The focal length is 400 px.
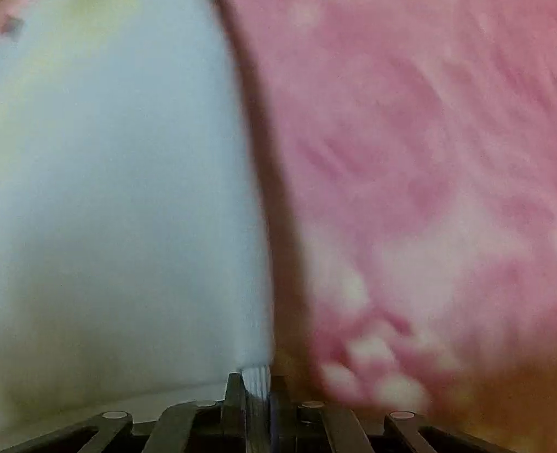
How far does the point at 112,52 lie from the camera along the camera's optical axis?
0.25 m

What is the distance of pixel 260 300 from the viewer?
17.3 centimetres

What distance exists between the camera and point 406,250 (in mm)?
172

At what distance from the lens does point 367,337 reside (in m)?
0.17

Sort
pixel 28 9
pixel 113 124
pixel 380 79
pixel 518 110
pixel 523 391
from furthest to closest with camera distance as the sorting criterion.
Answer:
1. pixel 28 9
2. pixel 113 124
3. pixel 380 79
4. pixel 518 110
5. pixel 523 391

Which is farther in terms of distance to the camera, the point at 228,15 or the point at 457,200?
the point at 228,15

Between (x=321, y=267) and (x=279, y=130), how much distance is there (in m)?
0.07

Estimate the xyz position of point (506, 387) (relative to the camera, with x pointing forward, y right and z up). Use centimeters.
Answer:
(14.2, 9.6, -6.2)

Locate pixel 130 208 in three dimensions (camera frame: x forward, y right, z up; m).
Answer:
(0.205, -0.076, 0.011)

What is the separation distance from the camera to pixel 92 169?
8.82 inches

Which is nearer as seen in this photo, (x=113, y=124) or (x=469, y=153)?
(x=469, y=153)

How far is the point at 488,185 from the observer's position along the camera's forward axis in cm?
16.3

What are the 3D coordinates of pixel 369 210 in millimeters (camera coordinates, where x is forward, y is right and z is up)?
(182, 41, 8)

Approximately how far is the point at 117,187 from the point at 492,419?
8.52 inches

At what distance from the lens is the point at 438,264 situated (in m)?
0.17

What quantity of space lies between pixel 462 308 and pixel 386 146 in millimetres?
80

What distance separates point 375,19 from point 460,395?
19.0 cm

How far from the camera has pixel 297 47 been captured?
21.5cm

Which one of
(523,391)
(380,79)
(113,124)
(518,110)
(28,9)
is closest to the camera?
(523,391)

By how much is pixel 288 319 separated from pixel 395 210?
69mm

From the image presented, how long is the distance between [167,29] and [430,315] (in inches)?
8.56

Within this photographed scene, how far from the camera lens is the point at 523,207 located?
15.5cm
